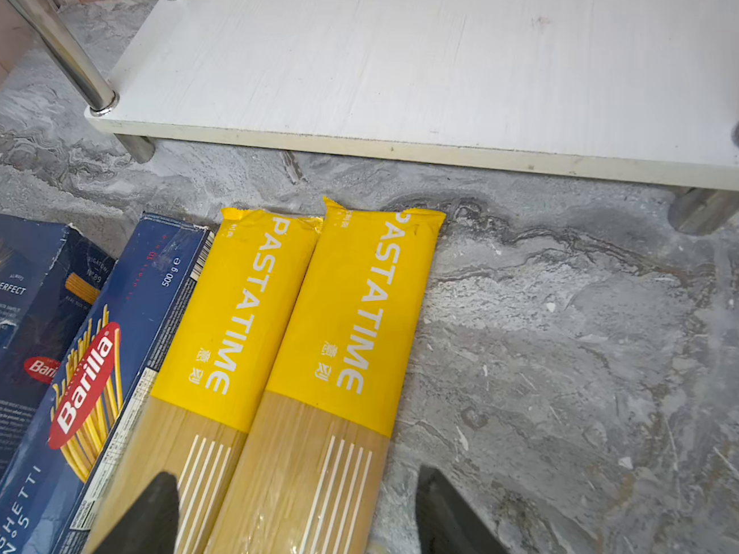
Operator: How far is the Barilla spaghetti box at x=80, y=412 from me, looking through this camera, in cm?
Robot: The camera is 22.1cm from the Barilla spaghetti box at x=80, y=412.
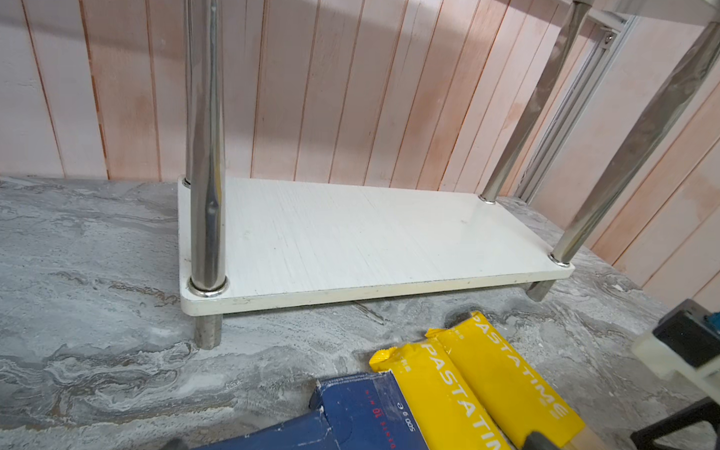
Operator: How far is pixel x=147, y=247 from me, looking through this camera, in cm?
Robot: The camera is 37.0cm from pixel x=147, y=247.
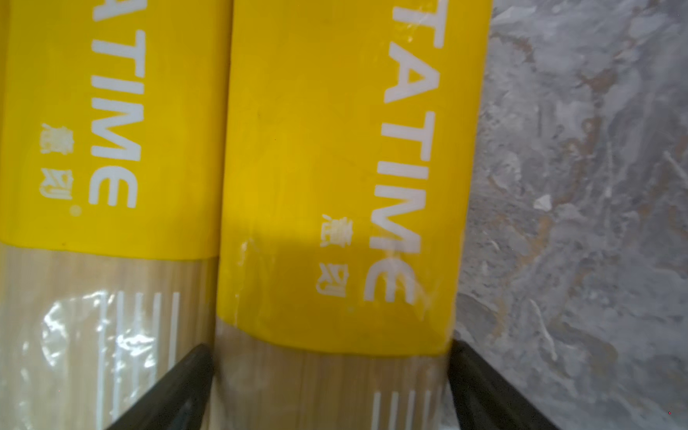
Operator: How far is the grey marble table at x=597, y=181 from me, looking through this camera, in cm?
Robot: The camera is 10.1cm from the grey marble table at x=597, y=181.
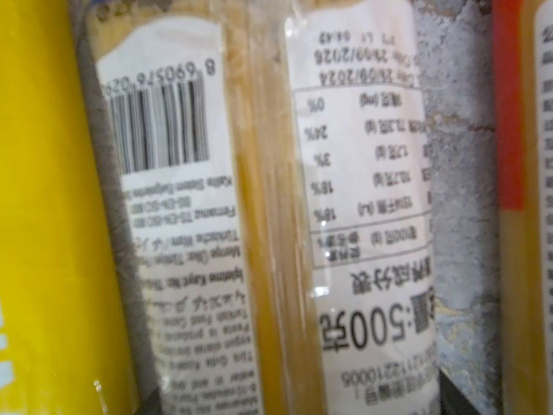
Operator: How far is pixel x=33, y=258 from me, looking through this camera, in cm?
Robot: The camera is 8.4cm from pixel x=33, y=258.
